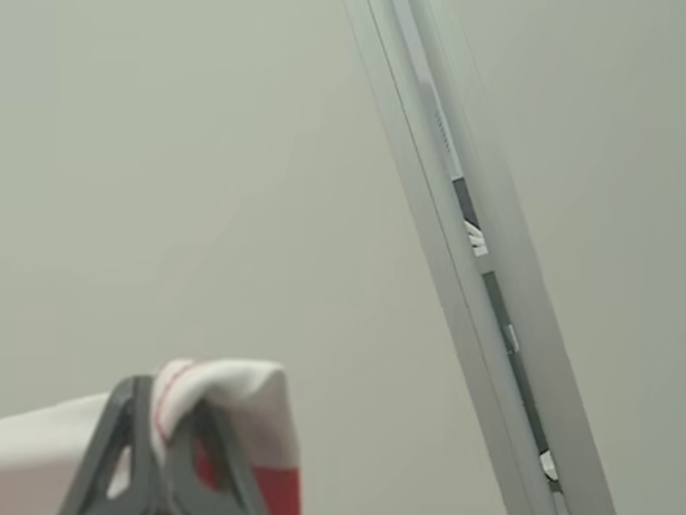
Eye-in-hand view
(1) What is the distance between the spot at pixel (147, 98) and the spot at pixel (23, 44), measured point to point?
a: 0.33 meters b: 0.19 meters c: 1.01 meters d: 0.58 meters
Solution: b
(2) Check which of the spot at pixel (147, 98) and the spot at pixel (590, 40) is farther from the camera.
a: the spot at pixel (590, 40) b: the spot at pixel (147, 98)
Solution: b
(3) What depth would a depth sensor at the camera report for the spot at pixel (206, 119)?
a: 0.76 meters b: 1.36 meters
Solution: a
